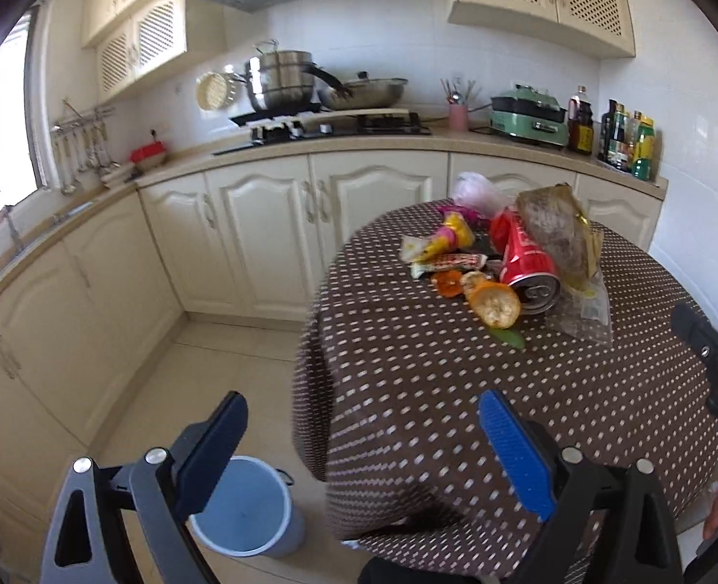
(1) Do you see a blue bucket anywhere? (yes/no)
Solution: yes
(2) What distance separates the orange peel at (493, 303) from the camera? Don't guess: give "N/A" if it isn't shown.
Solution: approx. 23.9 cm
